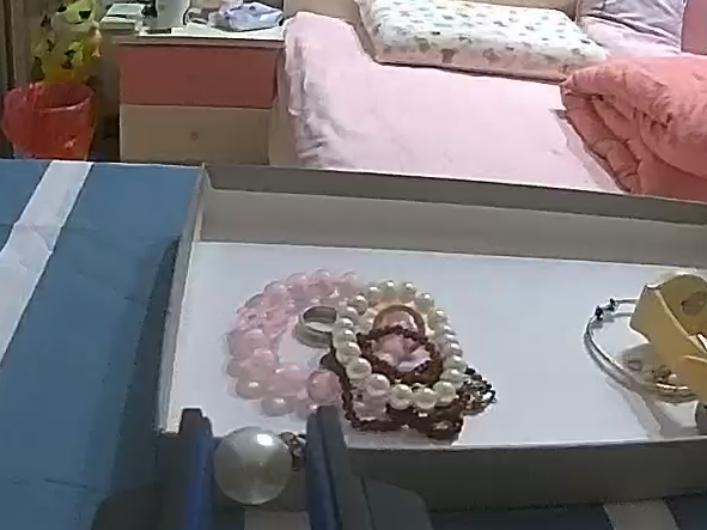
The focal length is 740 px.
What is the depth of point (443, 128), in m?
1.434
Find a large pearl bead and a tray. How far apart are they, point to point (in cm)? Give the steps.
Large pearl bead: at (254, 463), depth ≈ 11.8 cm
Tray: at (622, 467), depth ≈ 22.4 cm
Difference across the image ≈ 13.2 cm
Depth difference = 22.4 - 11.8 = 10.6 cm
Distance = √(difference across the image² + depth difference²) = √(13.2² + 10.6²) = 16.9 cm
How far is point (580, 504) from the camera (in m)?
0.238
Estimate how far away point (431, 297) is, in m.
0.324
